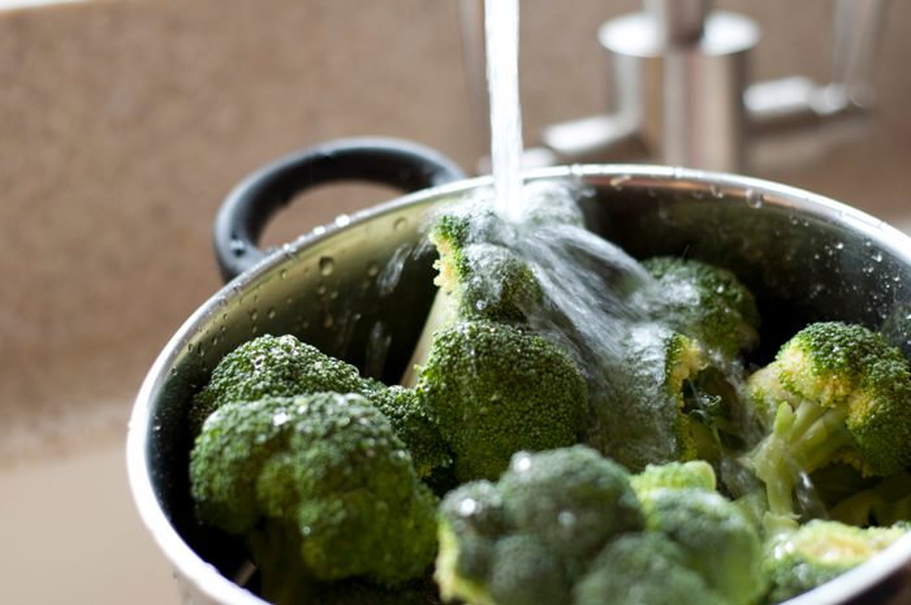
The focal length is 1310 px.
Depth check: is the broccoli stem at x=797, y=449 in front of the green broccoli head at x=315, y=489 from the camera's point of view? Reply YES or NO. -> NO
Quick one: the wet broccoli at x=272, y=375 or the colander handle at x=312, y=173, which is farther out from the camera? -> the colander handle
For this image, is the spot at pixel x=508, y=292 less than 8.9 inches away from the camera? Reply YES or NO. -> NO
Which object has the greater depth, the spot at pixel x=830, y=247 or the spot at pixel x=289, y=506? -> the spot at pixel x=830, y=247
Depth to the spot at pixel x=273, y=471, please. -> 11.8 inches
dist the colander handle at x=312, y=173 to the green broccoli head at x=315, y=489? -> 5.5 inches
